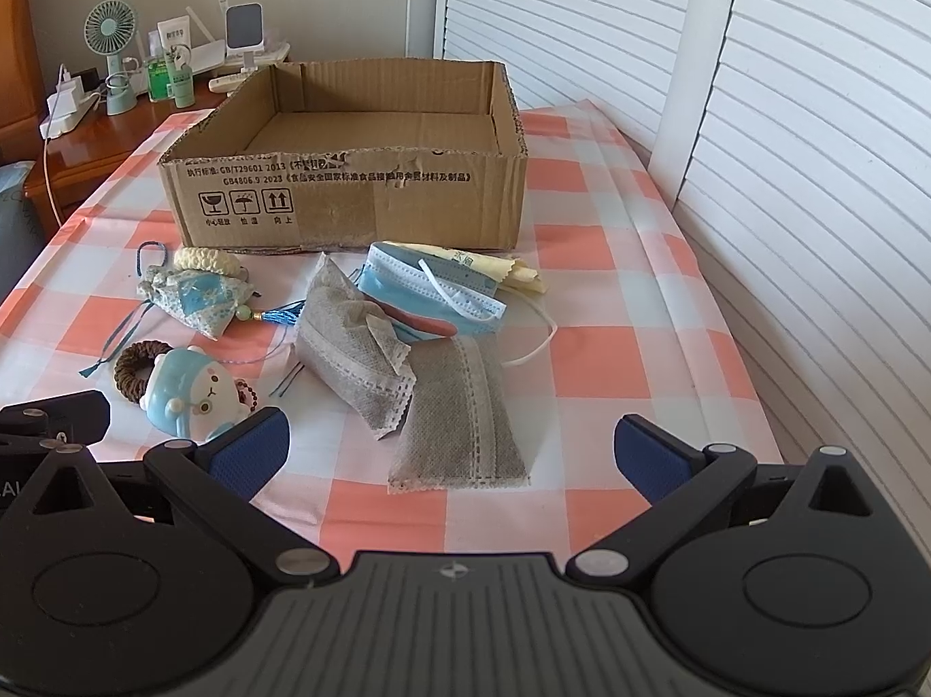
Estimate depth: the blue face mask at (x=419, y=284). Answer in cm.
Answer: 28.1 cm
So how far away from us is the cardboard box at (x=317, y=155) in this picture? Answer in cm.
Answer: 30.5 cm
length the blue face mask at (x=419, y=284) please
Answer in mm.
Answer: 84 mm
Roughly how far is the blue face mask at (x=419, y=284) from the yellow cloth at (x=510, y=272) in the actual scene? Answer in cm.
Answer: 5.4 cm
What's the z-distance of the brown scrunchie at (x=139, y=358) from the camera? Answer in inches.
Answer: 10.3 in
